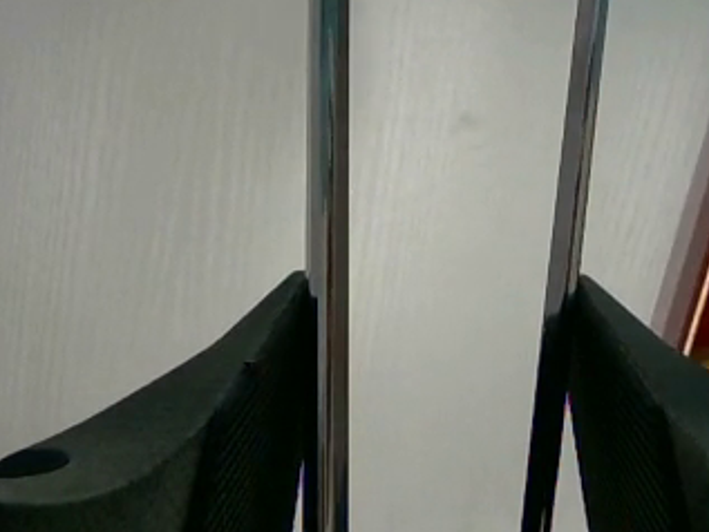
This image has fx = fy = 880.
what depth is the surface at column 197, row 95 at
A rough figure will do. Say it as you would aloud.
Fourteen inches.
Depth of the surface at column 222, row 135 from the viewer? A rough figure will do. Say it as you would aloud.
Fourteen inches.
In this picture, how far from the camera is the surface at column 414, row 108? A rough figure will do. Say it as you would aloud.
Fourteen inches.
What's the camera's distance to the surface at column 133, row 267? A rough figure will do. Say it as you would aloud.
Fifteen inches.
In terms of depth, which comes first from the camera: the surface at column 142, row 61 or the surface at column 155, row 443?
The surface at column 155, row 443.
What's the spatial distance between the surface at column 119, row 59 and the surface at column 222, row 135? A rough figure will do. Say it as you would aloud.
Two inches.
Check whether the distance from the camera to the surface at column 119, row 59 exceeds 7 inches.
Yes.
